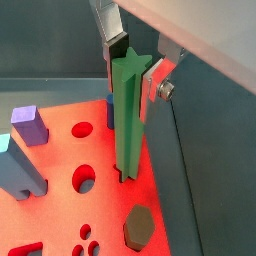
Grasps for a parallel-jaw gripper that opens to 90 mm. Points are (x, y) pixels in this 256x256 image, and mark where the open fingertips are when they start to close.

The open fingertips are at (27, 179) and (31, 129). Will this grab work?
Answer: No

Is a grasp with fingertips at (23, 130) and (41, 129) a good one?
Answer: No

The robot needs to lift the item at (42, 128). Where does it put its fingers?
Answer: [[14, 131], [50, 128]]

